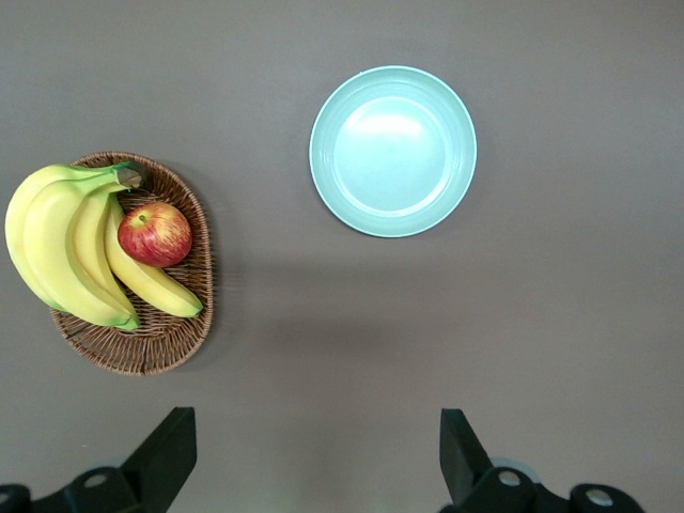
Is the red-yellow apple most distant from the left or right edge of the photo?

right

Someone mistakenly called the bigger of these two the smaller one. Which did they call smaller, the plate at (x=392, y=149) or the red-yellow apple?

the plate

If a claw at its widest opening fit the red-yellow apple with no room to spare, could it pick up the plate at (x=392, y=149)?

no

